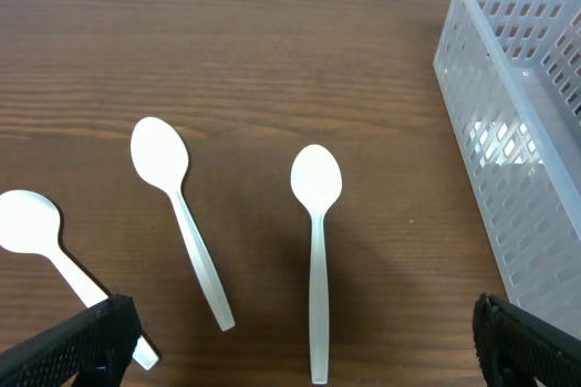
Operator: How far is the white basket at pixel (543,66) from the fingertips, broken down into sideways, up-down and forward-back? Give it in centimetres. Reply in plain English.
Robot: 23.2 cm right, 2.7 cm up and 28.6 cm forward in the gripper frame.
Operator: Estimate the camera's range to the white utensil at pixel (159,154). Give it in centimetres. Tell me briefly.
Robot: Estimated at 26.6 cm.
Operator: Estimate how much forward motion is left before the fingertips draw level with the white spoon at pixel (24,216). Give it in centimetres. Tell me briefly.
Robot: It's 13.4 cm.
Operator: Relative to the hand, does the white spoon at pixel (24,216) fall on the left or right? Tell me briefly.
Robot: Left, as far as I can tell.
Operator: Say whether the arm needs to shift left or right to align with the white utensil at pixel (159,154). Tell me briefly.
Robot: Left for the white utensil at pixel (159,154).
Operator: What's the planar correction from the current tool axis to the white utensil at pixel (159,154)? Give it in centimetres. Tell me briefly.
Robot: It's 10.4 cm left and 2.2 cm down.
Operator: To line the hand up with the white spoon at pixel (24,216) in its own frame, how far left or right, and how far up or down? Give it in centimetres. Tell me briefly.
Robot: Move the gripper 18.4 cm left and 4.9 cm down.
